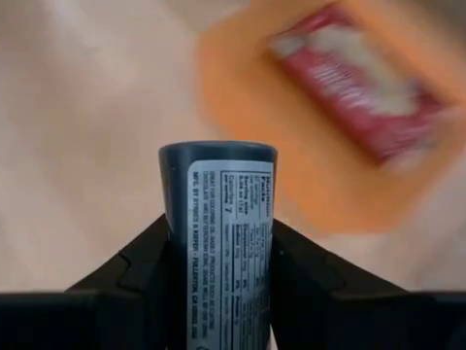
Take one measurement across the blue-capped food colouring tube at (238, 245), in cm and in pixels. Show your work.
True size ~ 2.4 cm
Endpoints: (178, 245), (271, 245)
Size in the image = 271 - 178 = 93 px
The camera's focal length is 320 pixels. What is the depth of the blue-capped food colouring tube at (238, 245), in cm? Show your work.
Distance from the camera = focal length * true size / size in the image = 320 * 2.4 / 93 = 8.3 cm
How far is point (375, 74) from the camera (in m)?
0.291
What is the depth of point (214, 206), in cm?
7.5
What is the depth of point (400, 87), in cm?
28.9
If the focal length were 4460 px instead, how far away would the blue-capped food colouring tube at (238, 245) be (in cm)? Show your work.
Distance from the camera = focal length * true size / size in the image = 4460 * 2.4 / 93 = 115.1 cm
